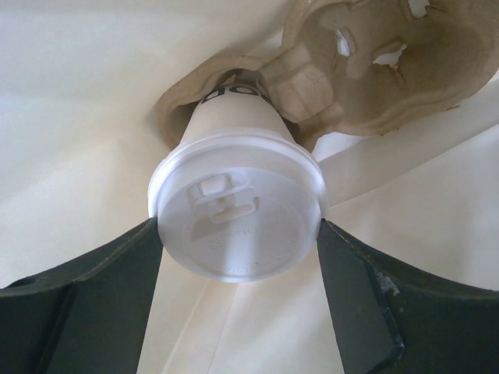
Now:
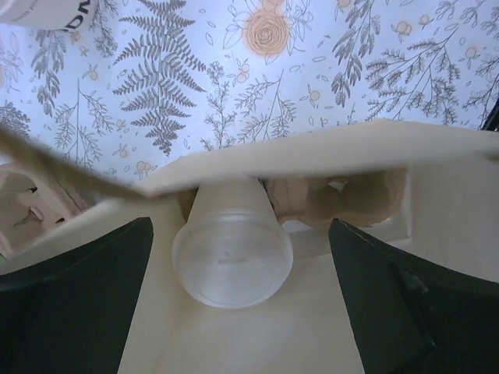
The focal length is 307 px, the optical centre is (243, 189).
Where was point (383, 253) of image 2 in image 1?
on the gripper
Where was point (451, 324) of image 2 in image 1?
on the gripper
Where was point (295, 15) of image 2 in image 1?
out of view
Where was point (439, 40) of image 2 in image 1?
out of view
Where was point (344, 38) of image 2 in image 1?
out of view
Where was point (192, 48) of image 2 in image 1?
out of view
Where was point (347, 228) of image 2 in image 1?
on the gripper
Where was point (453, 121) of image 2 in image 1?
out of view
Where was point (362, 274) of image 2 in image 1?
on the gripper
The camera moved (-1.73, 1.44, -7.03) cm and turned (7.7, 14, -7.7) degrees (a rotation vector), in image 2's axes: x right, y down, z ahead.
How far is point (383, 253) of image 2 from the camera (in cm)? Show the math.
In image 1: it moves with the camera, so can't triangulate
Estimated depth: about 9.9 cm
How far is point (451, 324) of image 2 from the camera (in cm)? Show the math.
In image 1: it moves with the camera, so can't triangulate
Estimated depth: about 6.4 cm
